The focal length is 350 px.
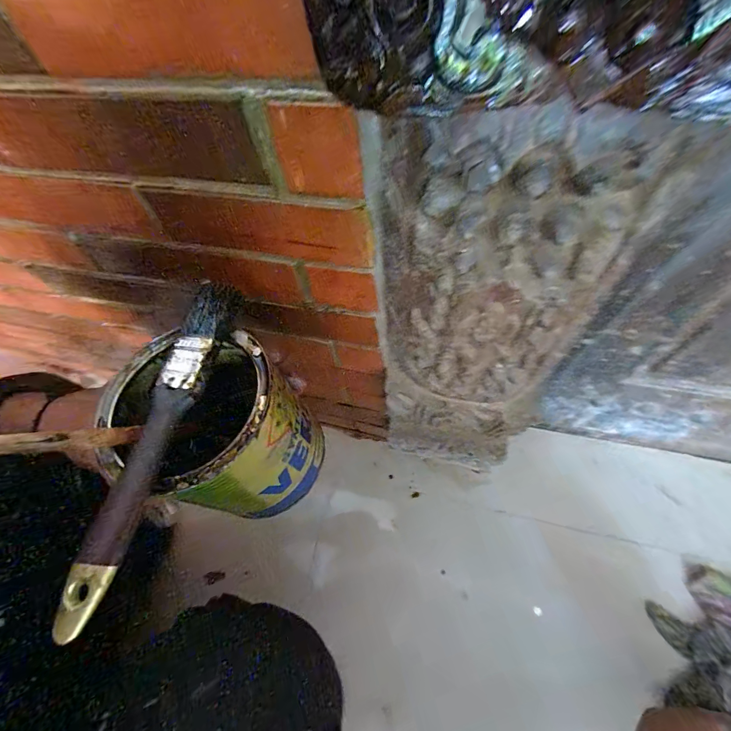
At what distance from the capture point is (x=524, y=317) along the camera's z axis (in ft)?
0.791

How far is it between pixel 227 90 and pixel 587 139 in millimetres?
184

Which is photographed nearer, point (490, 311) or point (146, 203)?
point (490, 311)

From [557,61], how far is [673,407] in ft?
1.889

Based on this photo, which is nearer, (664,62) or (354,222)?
(664,62)

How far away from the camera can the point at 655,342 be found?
41.2cm

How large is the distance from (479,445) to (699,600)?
15.09 inches

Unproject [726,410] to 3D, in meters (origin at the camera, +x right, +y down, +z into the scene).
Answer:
(0.490, 0.061, 0.481)

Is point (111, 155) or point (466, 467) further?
point (466, 467)

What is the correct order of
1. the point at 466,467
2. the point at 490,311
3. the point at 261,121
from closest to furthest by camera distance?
the point at 261,121 → the point at 490,311 → the point at 466,467

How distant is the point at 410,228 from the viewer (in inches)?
8.99

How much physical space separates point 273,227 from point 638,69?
0.755ft

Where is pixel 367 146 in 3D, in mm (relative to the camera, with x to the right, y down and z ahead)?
(1, -126, 204)

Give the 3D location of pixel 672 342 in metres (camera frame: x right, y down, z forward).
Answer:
(0.350, -0.026, 0.404)

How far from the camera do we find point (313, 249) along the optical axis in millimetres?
283

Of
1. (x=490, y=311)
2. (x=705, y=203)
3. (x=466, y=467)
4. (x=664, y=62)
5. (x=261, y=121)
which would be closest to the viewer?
(x=664, y=62)

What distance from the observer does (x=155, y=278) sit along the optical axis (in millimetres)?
389

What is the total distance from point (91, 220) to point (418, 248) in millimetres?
304

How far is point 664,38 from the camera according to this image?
9.3 centimetres

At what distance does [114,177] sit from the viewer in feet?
0.895

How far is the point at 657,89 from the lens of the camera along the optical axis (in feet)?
0.343

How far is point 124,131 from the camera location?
239 millimetres

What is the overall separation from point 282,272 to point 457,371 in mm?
189
